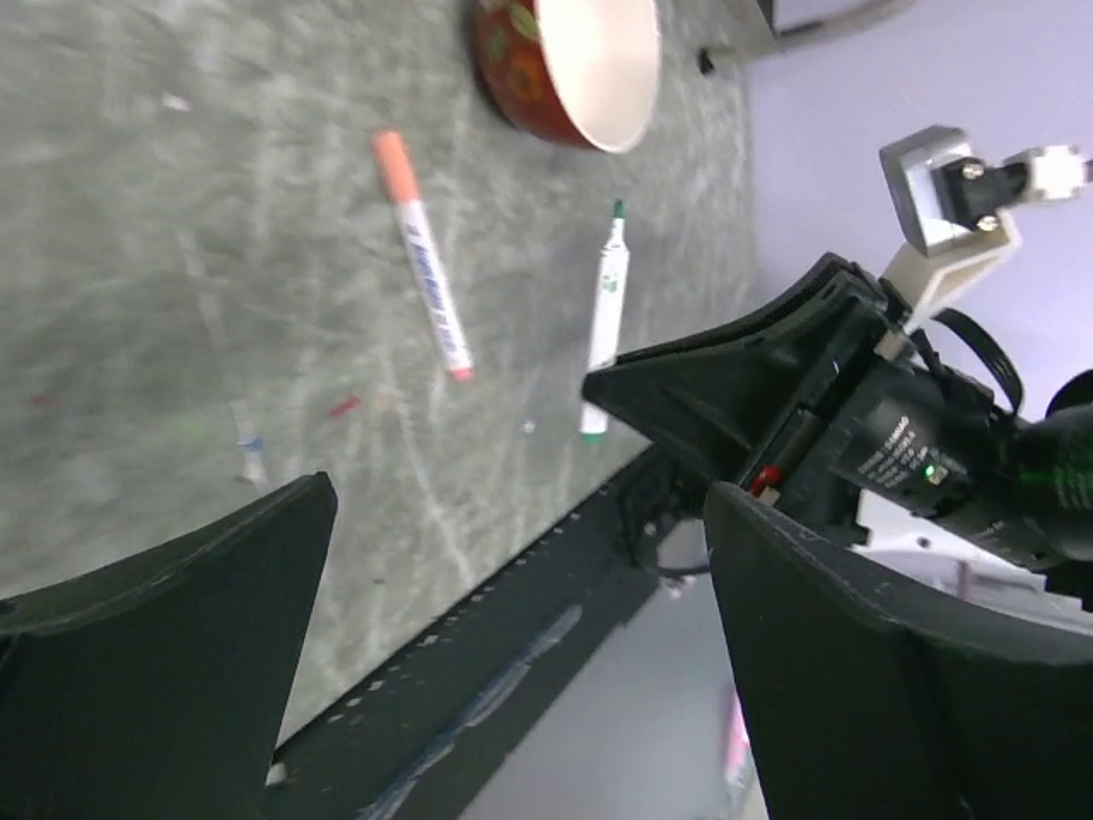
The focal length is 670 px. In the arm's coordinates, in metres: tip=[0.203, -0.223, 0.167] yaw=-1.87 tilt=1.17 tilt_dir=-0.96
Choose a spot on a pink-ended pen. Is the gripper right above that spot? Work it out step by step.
Pink-ended pen: at (388, 146)
Going straight down, the gripper lands at: (174, 444)
Gap right in the picture ≈ 0.089 m
Gap up in the picture ≈ 0.127 m
Picture right, in the arm's axes = (cos(yaw), sin(yaw)) = (cos(-1.87), sin(-1.87)) = (-0.295, -0.956)
Picture up, in the arm's axes = (-sin(yaw), cos(yaw)) = (0.956, -0.295)
Move = gap right * picture right + gap up * picture up = 0.089 * (-0.295, -0.956) + 0.127 * (0.956, -0.295) = (0.095, -0.123) m
New position = tip + move = (0.203, -0.223) + (0.095, -0.123) = (0.298, -0.346) m
Distance to move = sqrt(0.095^2 + (-0.123)^2) = 0.155 m
Lined up (within 0.02 m)? 0.155 >= 0.02, so no
